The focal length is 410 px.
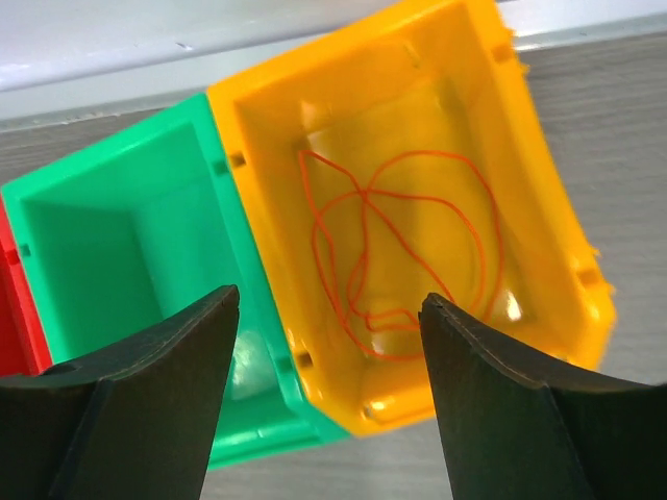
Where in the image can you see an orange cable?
(365,200)

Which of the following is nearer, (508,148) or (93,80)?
(508,148)

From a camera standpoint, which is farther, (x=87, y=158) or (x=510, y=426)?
(x=87, y=158)

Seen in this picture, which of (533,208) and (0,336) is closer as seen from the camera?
(533,208)

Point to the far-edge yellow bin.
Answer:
(542, 208)

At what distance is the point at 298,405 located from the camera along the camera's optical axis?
0.174 meters

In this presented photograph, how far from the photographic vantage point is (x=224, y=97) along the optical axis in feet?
0.572

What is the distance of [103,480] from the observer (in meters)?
0.069

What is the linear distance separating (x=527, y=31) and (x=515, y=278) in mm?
135

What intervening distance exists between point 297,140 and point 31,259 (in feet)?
0.495

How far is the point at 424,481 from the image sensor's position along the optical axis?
0.239 meters

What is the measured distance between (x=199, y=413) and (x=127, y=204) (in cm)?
18.4

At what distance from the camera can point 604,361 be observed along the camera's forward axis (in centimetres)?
21.6

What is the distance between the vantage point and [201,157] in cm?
21.9

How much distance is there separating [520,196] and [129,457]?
0.173 meters

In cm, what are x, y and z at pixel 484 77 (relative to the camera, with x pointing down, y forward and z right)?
(-7.3, 17.3, 6.4)

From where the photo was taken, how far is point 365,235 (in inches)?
9.40

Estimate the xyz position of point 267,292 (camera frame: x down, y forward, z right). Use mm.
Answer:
(18, 174, -29)

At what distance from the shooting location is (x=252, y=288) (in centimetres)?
17.5
